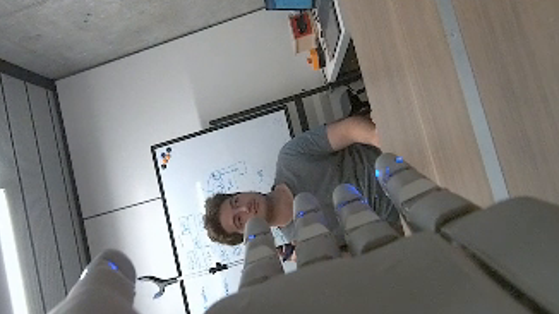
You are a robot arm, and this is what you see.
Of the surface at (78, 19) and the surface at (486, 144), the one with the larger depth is the surface at (78, 19).
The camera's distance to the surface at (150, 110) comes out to 236 centimeters.
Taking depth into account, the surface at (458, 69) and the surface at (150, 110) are 231 centimeters apart.
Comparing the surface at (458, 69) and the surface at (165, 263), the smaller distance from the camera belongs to the surface at (458, 69).
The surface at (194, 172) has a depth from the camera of 205 centimeters.
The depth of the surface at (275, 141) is 205 centimeters.
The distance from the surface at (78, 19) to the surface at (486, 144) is 207 centimeters.
